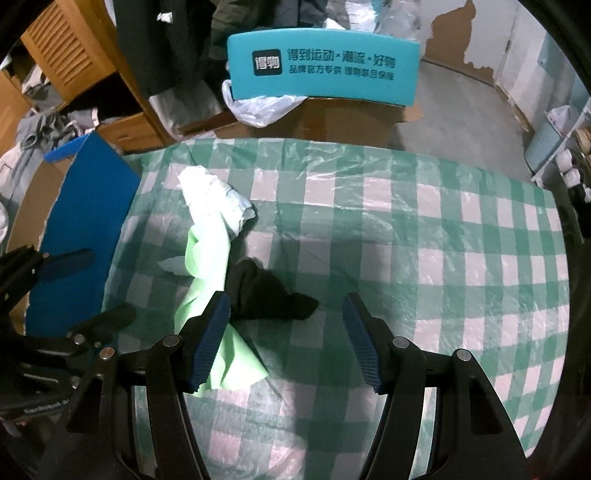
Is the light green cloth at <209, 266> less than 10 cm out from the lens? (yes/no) no
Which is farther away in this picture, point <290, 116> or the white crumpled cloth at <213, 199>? point <290, 116>
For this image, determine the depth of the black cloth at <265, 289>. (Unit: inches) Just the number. 7.0
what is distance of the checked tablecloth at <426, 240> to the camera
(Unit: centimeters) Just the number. 20.8
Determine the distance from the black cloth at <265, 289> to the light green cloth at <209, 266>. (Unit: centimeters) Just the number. 5.0
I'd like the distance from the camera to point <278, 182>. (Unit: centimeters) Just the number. 23.8
